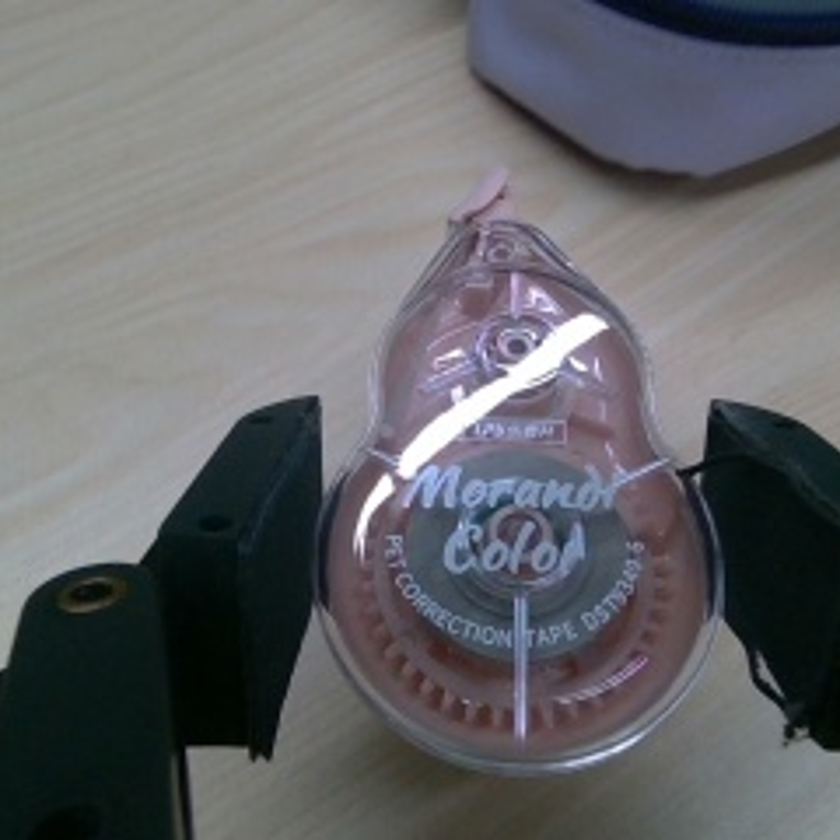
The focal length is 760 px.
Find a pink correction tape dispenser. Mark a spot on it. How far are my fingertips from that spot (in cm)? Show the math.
Where the fingertips would meet: at (516, 470), depth ≈ 11.4 cm
Pink correction tape dispenser: at (519, 561), depth ≈ 7.8 cm
Forward = object depth - fingertip depth = 7.8 - 11.4 = -3.6 cm
Right of the fingertips ≈ -0.3 cm
Down from the fingertips ≈ 0.7 cm
Total distance = √(forward² + right² + down²) = √((-3.6)² + (-0.3)² + 0.7²) = 3.7 cm
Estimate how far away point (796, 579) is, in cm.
8.1
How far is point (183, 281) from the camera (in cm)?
18.3
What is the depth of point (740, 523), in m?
0.093
